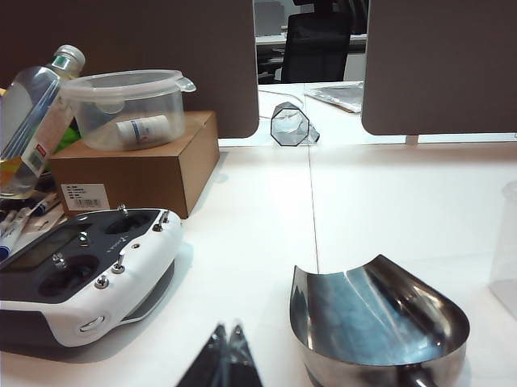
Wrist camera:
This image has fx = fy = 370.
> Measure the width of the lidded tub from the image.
In reality, the lidded tub is 0.137 m wide.
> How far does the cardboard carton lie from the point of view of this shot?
The depth of the cardboard carton is 0.464 m.
